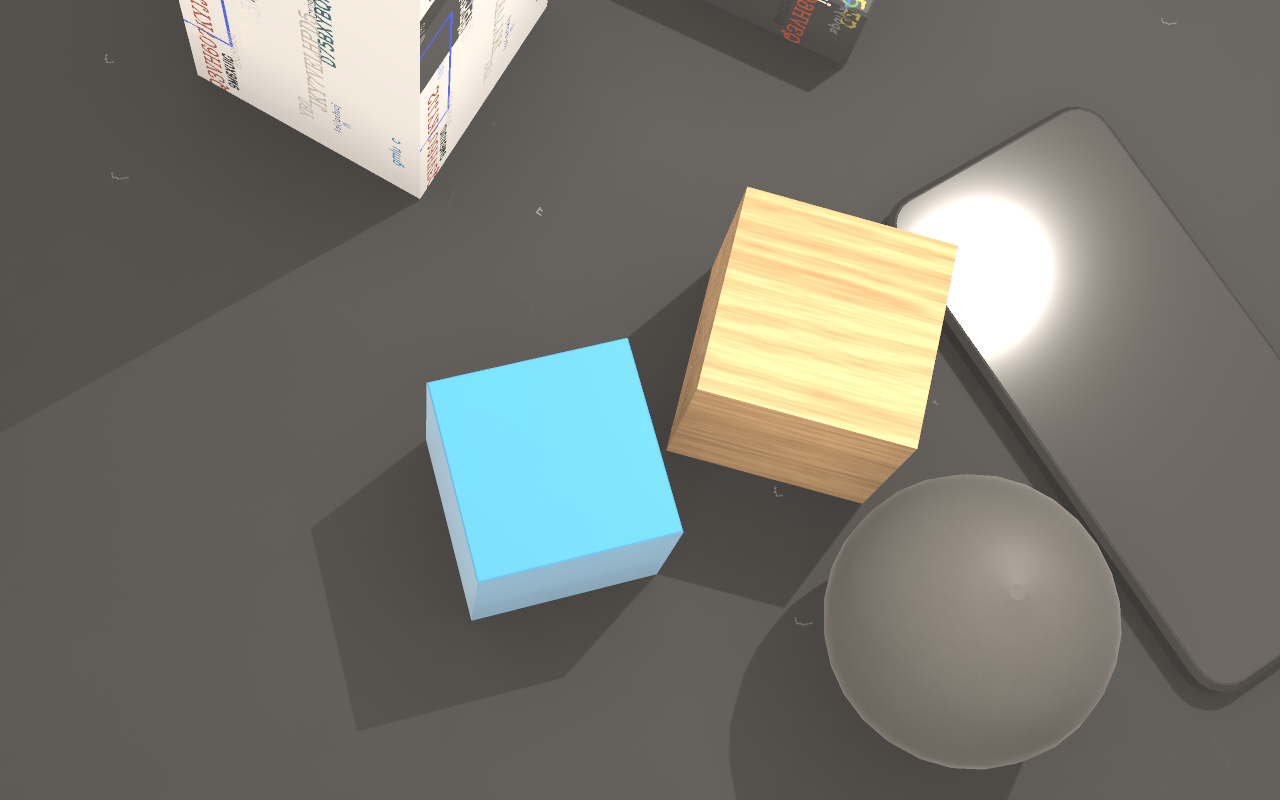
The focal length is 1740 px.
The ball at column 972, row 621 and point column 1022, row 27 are 20 centimeters apart.
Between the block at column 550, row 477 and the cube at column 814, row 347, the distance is 7 centimeters.
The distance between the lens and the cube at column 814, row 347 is 39 centimeters.
